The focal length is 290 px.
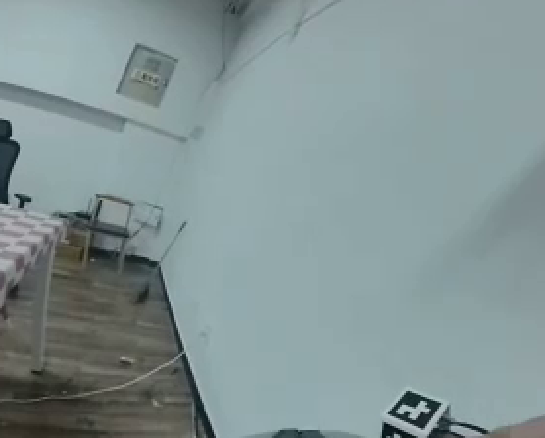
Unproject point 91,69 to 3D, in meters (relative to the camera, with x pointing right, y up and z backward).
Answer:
(-1.717, 1.490, -2.603)

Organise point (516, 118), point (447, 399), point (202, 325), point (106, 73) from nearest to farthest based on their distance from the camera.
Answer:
point (447, 399) → point (516, 118) → point (202, 325) → point (106, 73)

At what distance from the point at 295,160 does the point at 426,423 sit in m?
1.031

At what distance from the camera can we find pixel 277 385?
829 millimetres

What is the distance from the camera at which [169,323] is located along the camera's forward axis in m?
2.087

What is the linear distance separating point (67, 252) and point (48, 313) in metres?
1.127

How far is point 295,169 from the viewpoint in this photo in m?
1.152

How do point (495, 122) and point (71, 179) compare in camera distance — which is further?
point (71, 179)

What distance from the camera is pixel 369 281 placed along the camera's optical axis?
0.673 meters

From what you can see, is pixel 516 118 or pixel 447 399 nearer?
pixel 447 399

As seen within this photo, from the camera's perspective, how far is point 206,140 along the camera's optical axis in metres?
2.578

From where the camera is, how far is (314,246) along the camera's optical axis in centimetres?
90.4

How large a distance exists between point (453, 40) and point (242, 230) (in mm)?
1090

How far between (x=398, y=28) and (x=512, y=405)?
107.3cm

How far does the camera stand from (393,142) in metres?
0.758

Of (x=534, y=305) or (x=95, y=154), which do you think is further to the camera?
(x=95, y=154)

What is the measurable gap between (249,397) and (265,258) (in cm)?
52.8

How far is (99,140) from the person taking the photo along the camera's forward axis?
2.772 m

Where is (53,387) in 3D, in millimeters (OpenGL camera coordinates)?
(-1019, -708, -1041)

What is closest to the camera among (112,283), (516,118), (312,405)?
(516,118)

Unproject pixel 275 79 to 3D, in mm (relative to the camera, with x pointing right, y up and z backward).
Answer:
(10, 792, -1673)

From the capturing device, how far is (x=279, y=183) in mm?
1226

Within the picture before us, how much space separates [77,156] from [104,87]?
2.321 ft
